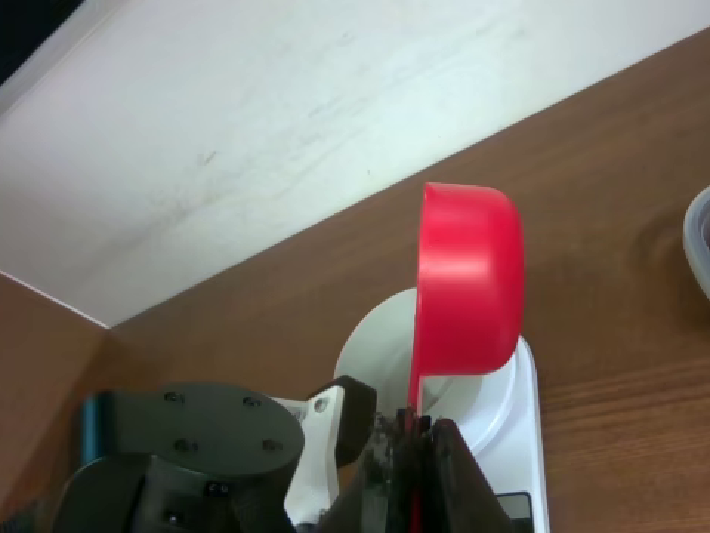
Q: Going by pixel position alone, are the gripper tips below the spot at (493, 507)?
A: no
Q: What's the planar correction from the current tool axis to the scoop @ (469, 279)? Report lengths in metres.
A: 0.010 metres right, 0.024 metres up
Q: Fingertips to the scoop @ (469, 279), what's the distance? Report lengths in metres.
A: ~0.036 metres
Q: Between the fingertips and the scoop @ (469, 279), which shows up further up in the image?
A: the scoop @ (469, 279)
